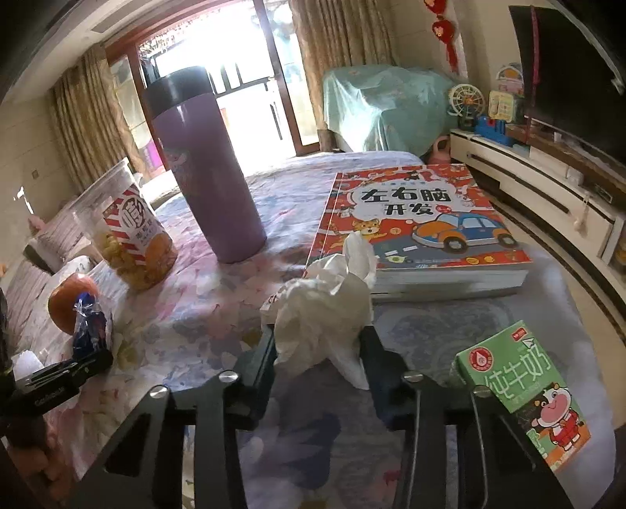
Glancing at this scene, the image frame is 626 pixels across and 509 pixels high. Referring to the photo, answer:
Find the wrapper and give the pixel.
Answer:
(88, 325)

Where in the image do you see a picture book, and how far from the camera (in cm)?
[414,231], 15.7 cm

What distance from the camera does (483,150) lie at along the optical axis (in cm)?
91.7

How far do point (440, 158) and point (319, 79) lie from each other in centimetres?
114.1

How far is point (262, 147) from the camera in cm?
264.3

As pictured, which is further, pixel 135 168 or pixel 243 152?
pixel 243 152

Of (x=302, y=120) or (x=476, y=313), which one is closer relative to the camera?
(x=476, y=313)

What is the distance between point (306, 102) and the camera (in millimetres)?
1701

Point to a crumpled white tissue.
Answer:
[333, 301]

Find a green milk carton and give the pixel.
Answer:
[524,395]

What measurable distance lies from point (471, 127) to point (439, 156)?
0.958 ft

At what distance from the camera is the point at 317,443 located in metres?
0.094

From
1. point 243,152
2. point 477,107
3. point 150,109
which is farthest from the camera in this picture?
point 243,152

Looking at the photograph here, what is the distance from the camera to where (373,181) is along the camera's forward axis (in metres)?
0.222

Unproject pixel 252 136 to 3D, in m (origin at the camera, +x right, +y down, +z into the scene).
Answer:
(-0.810, -1.619, 2.570)

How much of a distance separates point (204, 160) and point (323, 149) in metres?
2.030

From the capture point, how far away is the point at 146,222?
20.8cm

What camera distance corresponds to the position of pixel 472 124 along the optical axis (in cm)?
99.9

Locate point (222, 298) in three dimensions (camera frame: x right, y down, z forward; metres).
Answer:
(-0.077, 0.024, 0.182)

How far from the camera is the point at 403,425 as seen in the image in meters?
0.062

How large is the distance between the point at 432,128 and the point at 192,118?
4.667ft
